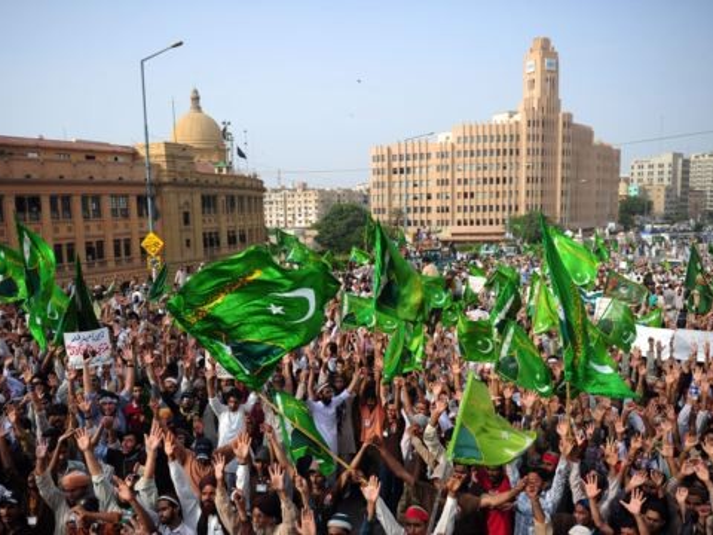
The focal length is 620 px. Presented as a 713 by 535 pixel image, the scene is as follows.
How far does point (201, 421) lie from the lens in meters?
6.70

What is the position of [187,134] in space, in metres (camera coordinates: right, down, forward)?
(-17.26, -13.60, 62.53)

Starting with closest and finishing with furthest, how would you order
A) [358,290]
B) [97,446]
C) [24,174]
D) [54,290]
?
[97,446]
[54,290]
[358,290]
[24,174]

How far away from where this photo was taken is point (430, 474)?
5.38 metres

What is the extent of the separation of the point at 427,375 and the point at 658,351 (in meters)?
4.39

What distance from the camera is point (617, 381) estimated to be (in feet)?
21.2

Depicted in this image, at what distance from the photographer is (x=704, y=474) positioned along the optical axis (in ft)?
14.9

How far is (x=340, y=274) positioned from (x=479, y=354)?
18560 mm

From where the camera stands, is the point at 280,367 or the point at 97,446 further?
the point at 280,367

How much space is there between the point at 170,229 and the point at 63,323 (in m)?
36.6

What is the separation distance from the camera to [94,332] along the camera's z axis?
25.4ft

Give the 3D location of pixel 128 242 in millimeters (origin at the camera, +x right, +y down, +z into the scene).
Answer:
(-14984, -1610, 40010)

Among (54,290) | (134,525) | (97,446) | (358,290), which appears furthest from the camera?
(358,290)

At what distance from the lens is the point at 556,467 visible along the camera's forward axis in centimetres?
528

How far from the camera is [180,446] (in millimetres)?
4828

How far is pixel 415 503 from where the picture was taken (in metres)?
5.05

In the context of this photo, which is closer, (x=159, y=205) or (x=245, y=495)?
(x=245, y=495)

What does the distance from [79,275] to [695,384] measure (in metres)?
7.67

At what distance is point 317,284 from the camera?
615cm

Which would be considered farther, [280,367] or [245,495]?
[280,367]

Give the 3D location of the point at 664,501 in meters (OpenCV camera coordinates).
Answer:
(2.27, 1.73, 4.65)

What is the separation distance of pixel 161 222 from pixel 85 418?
126ft

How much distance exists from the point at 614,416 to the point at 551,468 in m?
1.28
